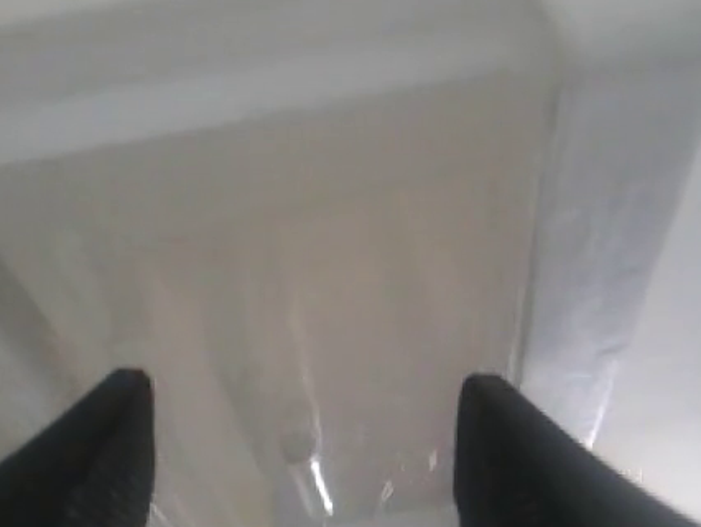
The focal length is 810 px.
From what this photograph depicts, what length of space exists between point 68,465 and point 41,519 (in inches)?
0.43

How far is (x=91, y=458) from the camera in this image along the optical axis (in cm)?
8.8

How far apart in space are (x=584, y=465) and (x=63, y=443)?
0.06 meters

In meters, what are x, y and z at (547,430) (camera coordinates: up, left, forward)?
(-0.020, -0.024, 0.100)

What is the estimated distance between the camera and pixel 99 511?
9.0 cm

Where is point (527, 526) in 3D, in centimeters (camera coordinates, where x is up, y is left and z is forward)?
(-3.0, -2.0, 9.4)

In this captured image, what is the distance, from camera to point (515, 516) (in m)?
0.10

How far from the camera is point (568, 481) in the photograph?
3.45 inches

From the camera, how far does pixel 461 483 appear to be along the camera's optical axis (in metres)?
0.12

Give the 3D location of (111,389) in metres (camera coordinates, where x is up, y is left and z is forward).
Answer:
(-0.017, 0.032, 0.107)

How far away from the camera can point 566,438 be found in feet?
0.32

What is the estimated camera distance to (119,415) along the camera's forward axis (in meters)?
0.10

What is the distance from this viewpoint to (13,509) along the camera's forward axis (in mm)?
76

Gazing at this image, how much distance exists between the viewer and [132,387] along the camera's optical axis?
0.11m
